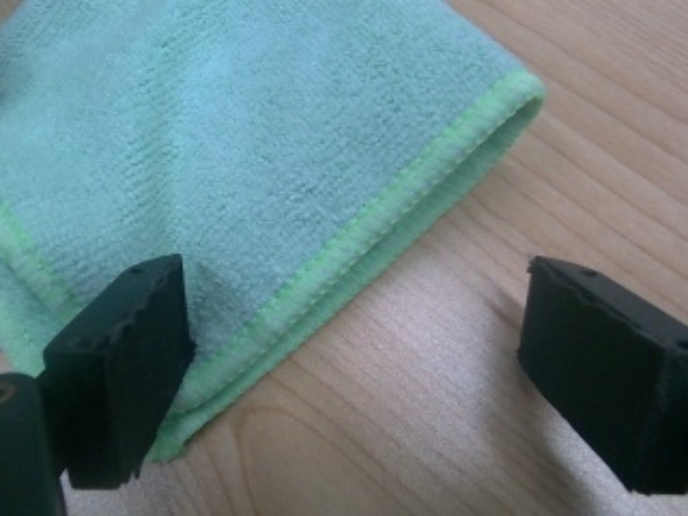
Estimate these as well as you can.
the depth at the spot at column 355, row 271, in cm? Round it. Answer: 11 cm
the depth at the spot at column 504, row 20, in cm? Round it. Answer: 15 cm
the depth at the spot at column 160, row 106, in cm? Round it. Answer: 11 cm
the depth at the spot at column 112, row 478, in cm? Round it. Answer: 6 cm
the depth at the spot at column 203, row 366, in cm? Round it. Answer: 9 cm
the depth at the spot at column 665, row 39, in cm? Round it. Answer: 14 cm
